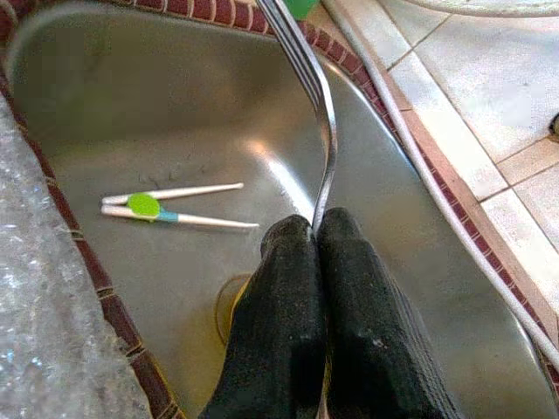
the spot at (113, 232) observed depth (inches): 11.3
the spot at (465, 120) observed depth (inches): 15.5
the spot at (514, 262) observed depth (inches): 15.5
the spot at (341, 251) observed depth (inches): 3.0
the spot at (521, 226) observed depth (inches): 15.3
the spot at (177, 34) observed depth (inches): 8.8
